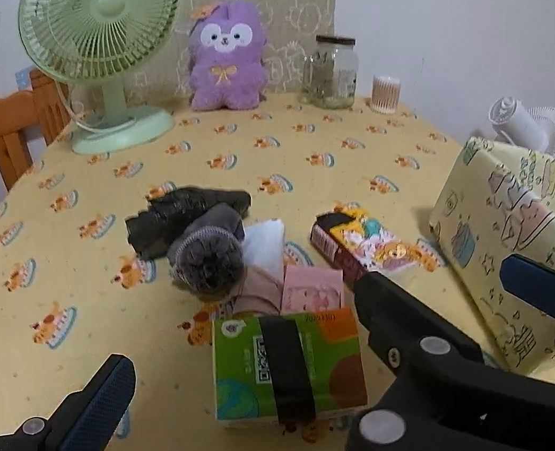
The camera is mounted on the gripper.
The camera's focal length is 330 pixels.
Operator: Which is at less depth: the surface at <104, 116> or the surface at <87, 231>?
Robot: I'd say the surface at <87, 231>.
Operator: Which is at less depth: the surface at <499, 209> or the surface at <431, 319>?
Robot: I'd say the surface at <431, 319>.
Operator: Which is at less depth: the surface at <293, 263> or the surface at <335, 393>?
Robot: I'd say the surface at <335, 393>.
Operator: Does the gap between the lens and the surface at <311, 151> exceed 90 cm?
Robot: no
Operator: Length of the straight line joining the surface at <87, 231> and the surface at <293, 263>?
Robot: My estimate is 19.3 cm.
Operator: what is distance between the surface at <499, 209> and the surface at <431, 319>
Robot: Close to 15.5 cm.
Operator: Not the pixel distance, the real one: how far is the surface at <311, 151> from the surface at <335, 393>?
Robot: Close to 32.6 cm.
